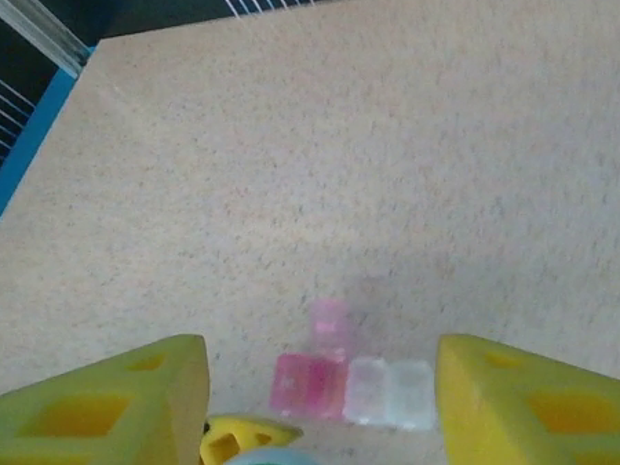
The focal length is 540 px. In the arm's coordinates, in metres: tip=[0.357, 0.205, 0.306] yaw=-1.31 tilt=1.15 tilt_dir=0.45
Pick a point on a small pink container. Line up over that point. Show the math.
Small pink container: at (314, 382)
Where the gripper would land: below the image
Offset right in the image ~ -0.120 m
Offset up in the image ~ 0.077 m
Image right, in the arm's axes = (cos(yaw), sin(yaw)) = (cos(-1.31), sin(-1.31)) = (0.258, -0.966)
Image up, in the arm's axes = (-sin(yaw), cos(yaw)) = (0.966, 0.258)
Move = offset right * image right + offset up * image up = -0.120 * (0.258, -0.966) + 0.077 * (0.966, 0.258) = (0.043, 0.136) m
Target = tip + move = (0.357, 0.205) + (0.043, 0.136) = (0.400, 0.341) m
Distance to move = sqrt(0.043**2 + 0.136**2) = 0.143 m
Lined up before moving (within 0.02 m)? 0.143 >= 0.02, so no
